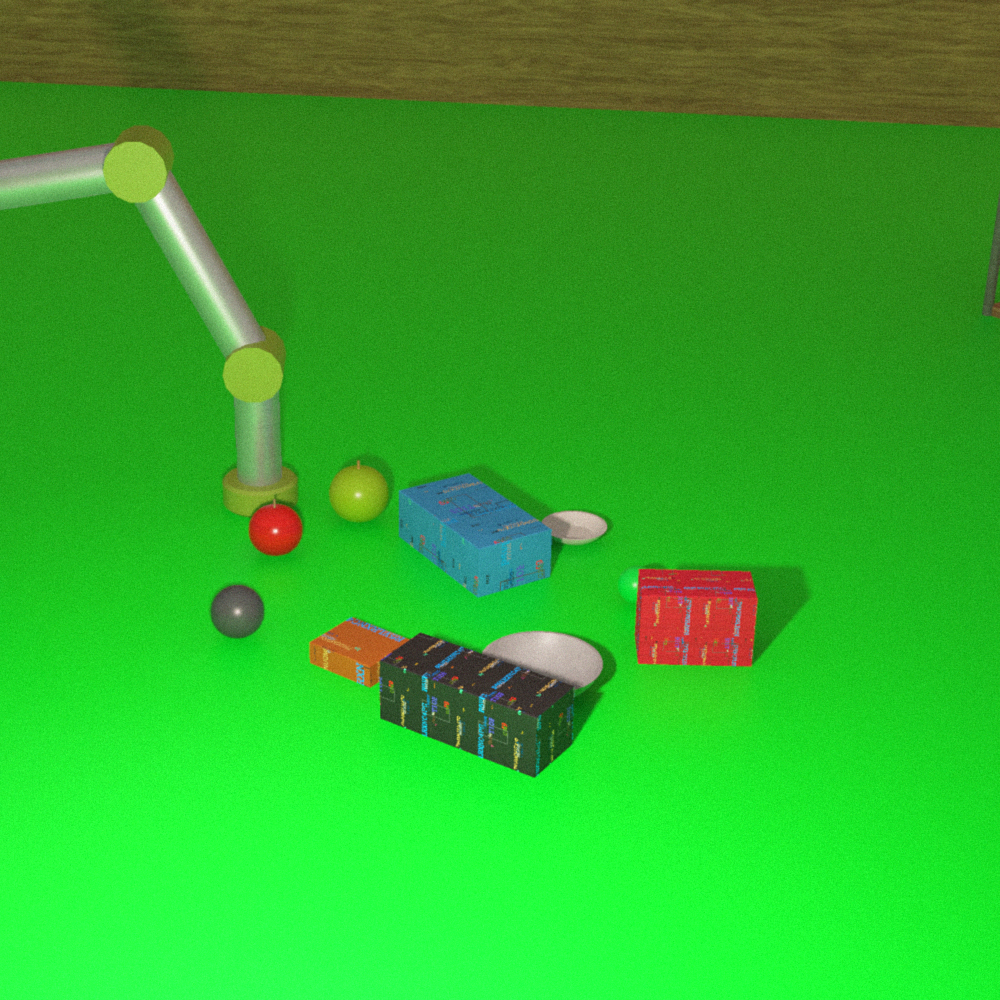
Input: distance camera the box located at (477, 703)
Report lengths in meters. Number only.
Output: 1.64
Input: how far away is point (394, 600) from the camera in this shot
Report lengths in meters. Number only.
Output: 1.94
Input: From the viewpoint of this shot, is the bowl located at (575, 527) under 1 metre away?
Output: Nope
Input: From where this photo was taken, how far away is the ball located at (237, 611) (meters)? Number only.
Output: 1.82
